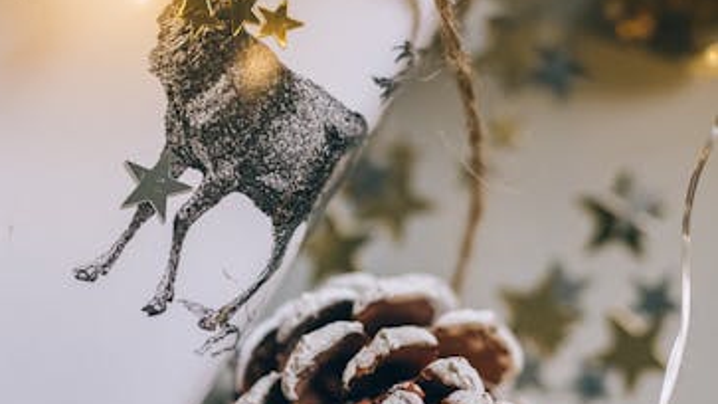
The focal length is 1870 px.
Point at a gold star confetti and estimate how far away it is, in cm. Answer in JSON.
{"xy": [546, 309], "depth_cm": 28.6}
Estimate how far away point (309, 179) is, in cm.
24.3
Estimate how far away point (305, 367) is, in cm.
24.2
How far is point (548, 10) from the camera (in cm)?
29.4
